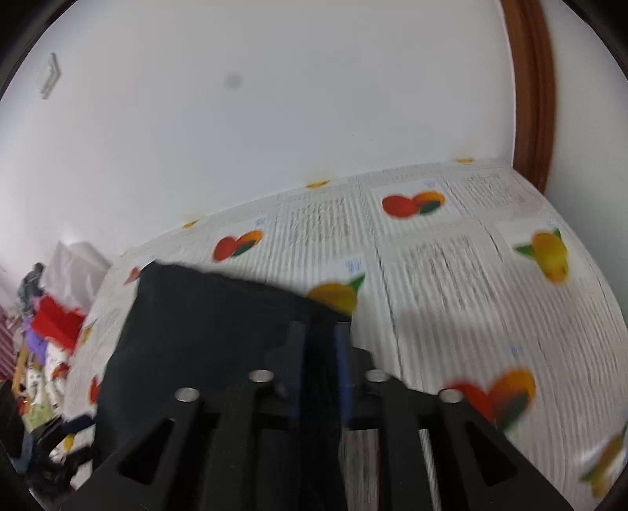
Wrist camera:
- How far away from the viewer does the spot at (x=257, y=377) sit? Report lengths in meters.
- 0.078 m.
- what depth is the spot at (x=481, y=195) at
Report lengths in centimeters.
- 25.1 cm.
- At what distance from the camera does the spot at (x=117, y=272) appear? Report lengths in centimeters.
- 41.7 cm.
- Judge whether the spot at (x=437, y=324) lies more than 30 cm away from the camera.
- No.
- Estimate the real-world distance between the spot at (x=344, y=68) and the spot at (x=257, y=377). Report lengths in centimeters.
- 34.1 cm.
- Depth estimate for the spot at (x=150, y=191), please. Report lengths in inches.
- 14.4 in.
